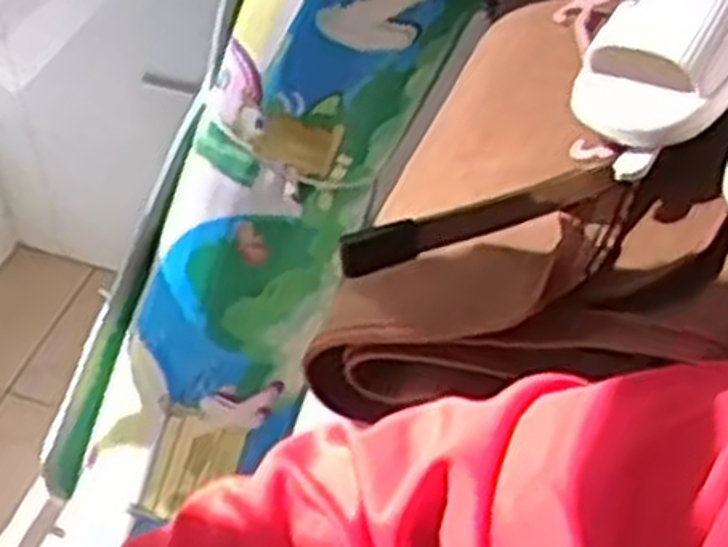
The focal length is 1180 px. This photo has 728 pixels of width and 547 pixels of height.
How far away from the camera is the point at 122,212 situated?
5.771 ft

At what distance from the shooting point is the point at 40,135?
1.730 metres

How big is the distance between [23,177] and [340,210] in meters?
0.806

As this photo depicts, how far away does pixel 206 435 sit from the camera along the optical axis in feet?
4.298

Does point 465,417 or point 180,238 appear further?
point 180,238

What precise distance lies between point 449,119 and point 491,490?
0.551 metres

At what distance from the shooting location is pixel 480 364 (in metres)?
0.735

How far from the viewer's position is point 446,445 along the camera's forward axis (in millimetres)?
379

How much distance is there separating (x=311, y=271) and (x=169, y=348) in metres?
0.178

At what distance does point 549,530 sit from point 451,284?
0.421 m

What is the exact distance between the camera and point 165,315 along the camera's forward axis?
1.229 m

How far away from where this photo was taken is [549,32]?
932 mm

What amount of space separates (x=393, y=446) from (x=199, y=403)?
3.002 ft

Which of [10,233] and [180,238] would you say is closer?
[180,238]

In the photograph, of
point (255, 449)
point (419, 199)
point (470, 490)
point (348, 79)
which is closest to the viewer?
point (470, 490)

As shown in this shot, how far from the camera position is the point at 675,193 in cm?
74.9

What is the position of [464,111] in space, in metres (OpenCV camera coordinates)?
(0.074, -0.120, 0.875)

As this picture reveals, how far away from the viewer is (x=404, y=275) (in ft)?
2.486

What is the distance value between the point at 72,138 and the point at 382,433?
1.397 m

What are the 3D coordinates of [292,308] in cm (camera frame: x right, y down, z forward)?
(-7.4, 3.6, 122.6)

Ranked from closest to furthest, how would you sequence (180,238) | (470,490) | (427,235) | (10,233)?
(470,490), (427,235), (180,238), (10,233)

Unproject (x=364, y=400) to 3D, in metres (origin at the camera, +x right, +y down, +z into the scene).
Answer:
(0.001, 0.086, 0.807)
